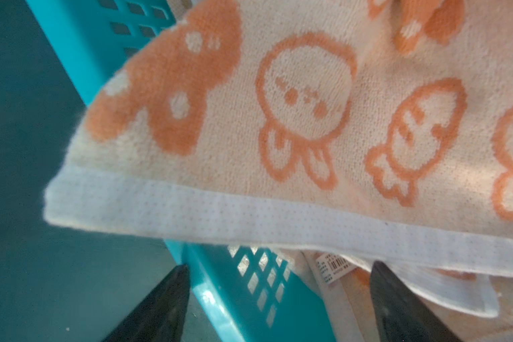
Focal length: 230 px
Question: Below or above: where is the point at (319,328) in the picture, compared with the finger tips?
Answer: below

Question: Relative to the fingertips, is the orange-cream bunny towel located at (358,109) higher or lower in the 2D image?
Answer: higher

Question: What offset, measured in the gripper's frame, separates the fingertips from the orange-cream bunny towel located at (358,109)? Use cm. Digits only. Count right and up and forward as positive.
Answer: (4.1, 5.7, 4.0)

